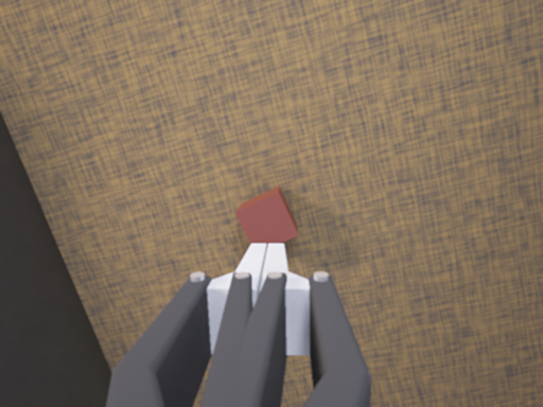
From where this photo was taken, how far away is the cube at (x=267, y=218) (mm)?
315
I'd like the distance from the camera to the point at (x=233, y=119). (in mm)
347
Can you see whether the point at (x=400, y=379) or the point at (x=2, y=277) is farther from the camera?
point at (x=2, y=277)
